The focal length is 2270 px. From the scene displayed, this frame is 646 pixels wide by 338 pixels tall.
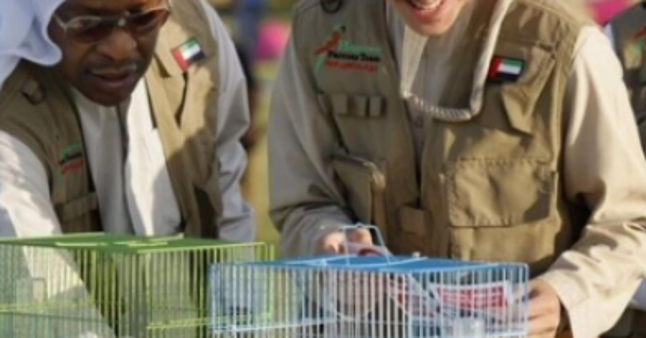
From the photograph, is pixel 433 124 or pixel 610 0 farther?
pixel 610 0

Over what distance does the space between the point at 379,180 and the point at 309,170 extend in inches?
8.7

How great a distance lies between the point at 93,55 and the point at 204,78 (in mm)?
596

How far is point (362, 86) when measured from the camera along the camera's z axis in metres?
5.02

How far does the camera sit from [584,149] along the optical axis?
4.81m

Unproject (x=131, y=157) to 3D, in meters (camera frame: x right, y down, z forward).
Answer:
(-0.45, -0.03, 5.39)

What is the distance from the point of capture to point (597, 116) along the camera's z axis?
4798 mm

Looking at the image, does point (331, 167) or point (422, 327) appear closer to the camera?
point (422, 327)

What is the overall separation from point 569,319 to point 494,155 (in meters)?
0.47

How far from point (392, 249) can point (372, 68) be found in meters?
0.42

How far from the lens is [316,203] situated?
5.11 meters

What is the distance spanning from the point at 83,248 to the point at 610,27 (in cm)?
252

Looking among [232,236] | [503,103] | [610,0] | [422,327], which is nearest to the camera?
[422,327]

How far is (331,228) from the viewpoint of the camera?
16.1ft

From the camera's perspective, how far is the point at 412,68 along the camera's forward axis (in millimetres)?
4974

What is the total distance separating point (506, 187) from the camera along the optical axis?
485 centimetres

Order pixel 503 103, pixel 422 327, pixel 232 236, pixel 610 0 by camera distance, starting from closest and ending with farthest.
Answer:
pixel 422 327 < pixel 503 103 < pixel 232 236 < pixel 610 0

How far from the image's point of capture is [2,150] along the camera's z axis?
5.11 m

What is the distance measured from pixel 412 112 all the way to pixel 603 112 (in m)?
0.44

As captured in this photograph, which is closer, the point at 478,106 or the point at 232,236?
the point at 478,106

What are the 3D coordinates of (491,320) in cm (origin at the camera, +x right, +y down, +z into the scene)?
(31, 28, 414)

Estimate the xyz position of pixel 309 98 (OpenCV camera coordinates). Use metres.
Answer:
(-0.03, -0.16, 5.15)

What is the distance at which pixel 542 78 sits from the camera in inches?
188
